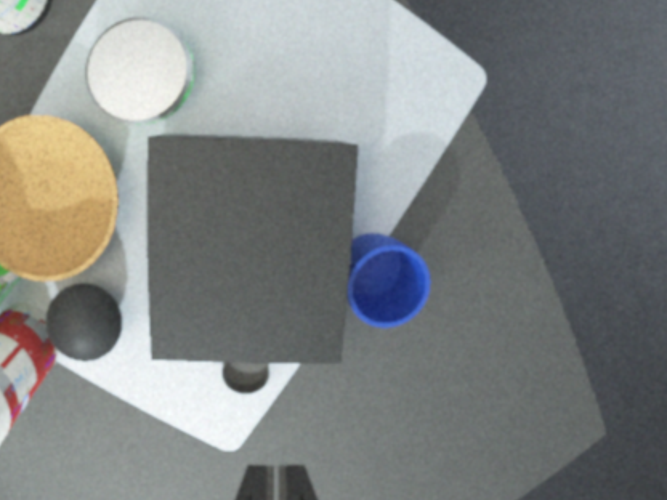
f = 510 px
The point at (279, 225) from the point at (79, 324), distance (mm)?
approx. 175 mm
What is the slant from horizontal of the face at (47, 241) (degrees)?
approx. 35 deg
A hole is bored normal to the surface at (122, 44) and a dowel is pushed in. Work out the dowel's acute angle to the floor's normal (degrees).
approx. 0 deg
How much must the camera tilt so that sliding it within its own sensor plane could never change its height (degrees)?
approx. 18 deg
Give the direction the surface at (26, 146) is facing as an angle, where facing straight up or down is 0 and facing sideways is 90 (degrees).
approx. 39 deg
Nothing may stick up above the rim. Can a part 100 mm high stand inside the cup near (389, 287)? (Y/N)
N
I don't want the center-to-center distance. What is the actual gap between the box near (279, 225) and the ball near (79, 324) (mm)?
approx. 31 mm
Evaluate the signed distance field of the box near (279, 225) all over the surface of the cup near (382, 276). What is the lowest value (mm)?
approx. 4 mm
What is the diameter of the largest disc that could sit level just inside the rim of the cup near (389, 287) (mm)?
approx. 60 mm
